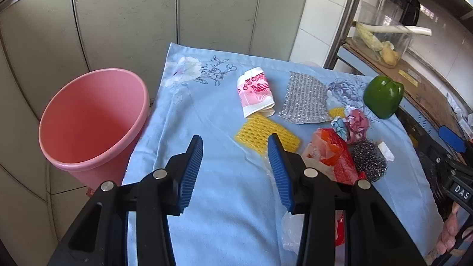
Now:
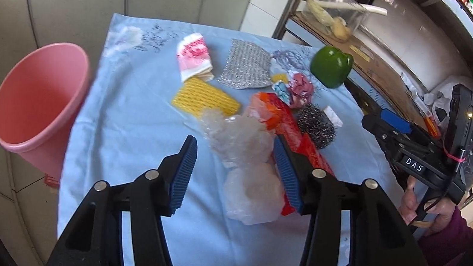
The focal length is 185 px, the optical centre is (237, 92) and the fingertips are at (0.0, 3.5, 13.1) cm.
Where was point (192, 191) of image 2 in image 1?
[250, 224]
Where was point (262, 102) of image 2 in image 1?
[325, 141]
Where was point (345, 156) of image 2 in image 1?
[393, 189]
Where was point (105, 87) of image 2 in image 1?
[166, 119]
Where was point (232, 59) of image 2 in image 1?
[291, 93]
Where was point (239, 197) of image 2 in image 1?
[296, 231]
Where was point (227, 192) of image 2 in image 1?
[285, 226]
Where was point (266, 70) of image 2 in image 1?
[323, 104]
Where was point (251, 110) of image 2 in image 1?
[313, 148]
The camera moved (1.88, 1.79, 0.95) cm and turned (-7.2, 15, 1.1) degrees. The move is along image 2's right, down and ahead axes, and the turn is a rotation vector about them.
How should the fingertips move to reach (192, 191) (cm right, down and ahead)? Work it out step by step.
Match in image 1: (250, 224)
Lens distortion: too large to triangulate
Depth by eye ≈ 16.4 cm
Right of the camera ≈ -4.6 cm
Down from the camera ≈ 10.0 cm
Offset = (right, down, depth) − fingertips = (-4.6, 10.0, 16.4) − (0.0, 3.5, 13.1) = (-4.6, 6.5, 3.3) cm
Would the fingertips close on that exact spot? no
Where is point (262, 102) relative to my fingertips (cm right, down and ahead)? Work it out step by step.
Match in image 1: (325, 141)
Lens distortion: too large to triangulate
Depth by eye ≈ 19.6 cm
Right of the camera ≈ 2.8 cm
Down from the camera ≈ 1.0 cm
Offset = (right, down, depth) − fingertips = (2.8, 1.0, 19.6) − (0.0, 3.5, 13.1) = (2.8, -2.5, 6.5) cm
Would the fingertips close on that exact spot? no
